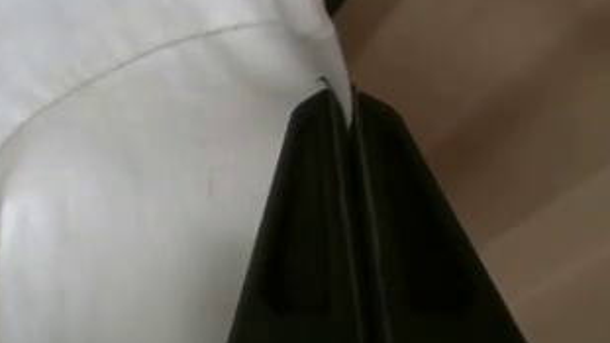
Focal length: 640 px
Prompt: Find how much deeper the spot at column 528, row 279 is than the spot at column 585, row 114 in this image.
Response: Approximately 0.106 m.

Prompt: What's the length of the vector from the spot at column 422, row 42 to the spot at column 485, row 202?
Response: Roughly 0.183 m in a straight line.

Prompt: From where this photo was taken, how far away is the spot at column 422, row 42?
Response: 0.647 m from the camera.

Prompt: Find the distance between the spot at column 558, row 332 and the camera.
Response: 0.687 m.

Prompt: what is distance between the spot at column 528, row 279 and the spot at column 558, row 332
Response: It's about 0.067 m.

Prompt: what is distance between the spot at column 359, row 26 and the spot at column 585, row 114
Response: Around 0.248 m.

